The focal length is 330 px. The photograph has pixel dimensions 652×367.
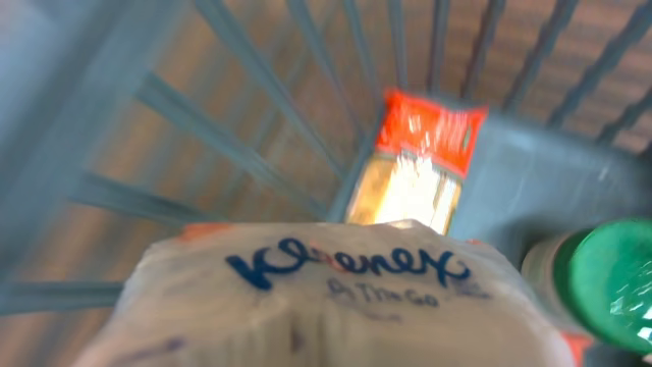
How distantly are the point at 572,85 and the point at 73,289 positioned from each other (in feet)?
0.95

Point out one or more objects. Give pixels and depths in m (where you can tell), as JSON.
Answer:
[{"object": "green lid", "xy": [611, 285], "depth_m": 0.167}, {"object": "tissue pack", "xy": [336, 296]}, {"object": "snack bag", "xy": [423, 162], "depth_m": 0.260}]

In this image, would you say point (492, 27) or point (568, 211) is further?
point (568, 211)

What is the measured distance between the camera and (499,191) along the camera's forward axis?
271mm

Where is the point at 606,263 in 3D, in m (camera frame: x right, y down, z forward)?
(0.145, 0.041, 0.170)

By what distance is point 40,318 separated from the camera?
4.22 inches

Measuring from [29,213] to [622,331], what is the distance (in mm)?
249

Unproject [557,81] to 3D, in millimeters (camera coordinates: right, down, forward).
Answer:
(154, -70, 219)

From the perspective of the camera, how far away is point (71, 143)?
0.314 ft

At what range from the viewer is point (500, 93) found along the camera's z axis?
0.25 m

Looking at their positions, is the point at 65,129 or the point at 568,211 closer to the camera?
the point at 65,129

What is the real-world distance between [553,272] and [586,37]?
135 millimetres

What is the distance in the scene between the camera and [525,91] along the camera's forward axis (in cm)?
24.0

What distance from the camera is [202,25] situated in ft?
0.38

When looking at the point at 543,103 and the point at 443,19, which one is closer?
the point at 443,19

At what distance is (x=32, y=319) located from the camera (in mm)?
105

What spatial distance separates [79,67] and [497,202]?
0.28 metres

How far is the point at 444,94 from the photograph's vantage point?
27.8cm
